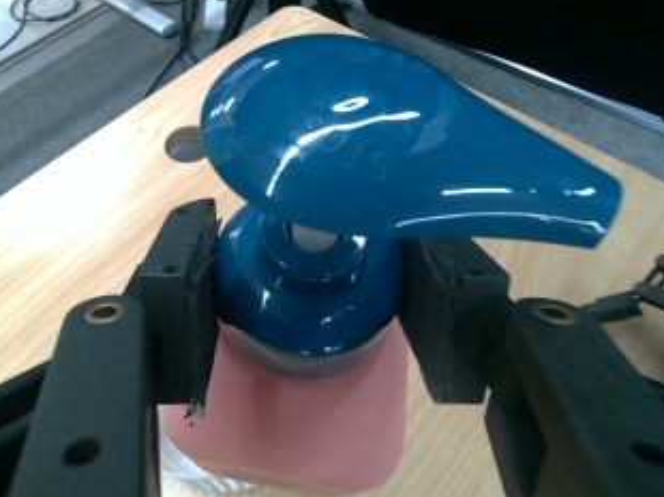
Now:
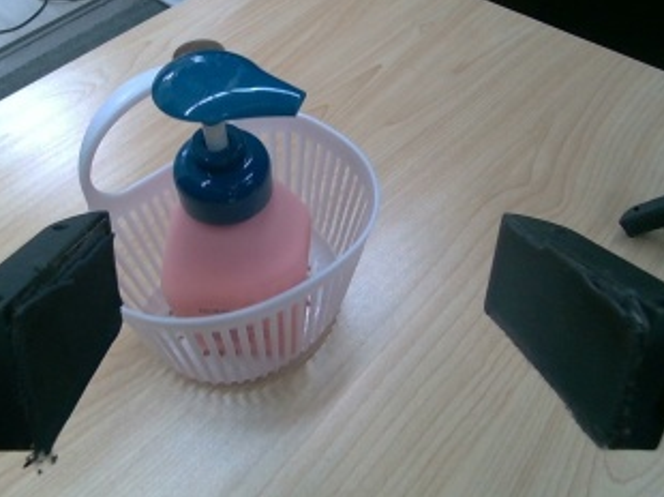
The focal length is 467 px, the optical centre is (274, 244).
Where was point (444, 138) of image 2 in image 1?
hidden
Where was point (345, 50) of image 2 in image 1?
hidden
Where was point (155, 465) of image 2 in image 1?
out of view
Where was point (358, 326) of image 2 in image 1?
hidden
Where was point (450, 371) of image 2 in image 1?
[427, 467]
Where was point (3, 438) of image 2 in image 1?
on the gripper
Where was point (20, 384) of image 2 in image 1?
on the gripper
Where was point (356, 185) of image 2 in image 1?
hidden
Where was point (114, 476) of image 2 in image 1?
out of view
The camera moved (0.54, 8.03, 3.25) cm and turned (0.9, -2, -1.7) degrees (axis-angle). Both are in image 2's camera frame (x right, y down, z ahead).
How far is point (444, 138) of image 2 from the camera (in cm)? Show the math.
In image 1: hidden, so can't triangulate
Depth by eye: about 35.9 cm
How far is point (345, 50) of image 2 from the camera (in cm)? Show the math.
In image 1: hidden, so can't triangulate
Depth by eye: about 42.4 cm
